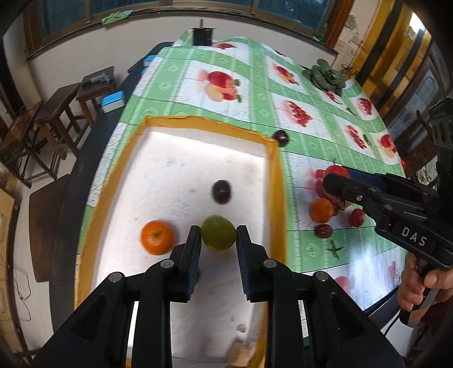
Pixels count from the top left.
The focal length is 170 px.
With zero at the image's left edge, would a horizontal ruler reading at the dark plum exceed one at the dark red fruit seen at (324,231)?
No
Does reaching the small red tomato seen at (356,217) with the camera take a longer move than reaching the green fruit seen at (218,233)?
Yes
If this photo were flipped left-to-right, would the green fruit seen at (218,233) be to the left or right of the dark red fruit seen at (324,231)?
Right
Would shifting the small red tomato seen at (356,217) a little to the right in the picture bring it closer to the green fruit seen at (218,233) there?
No
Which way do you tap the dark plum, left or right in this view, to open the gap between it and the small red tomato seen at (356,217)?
Left
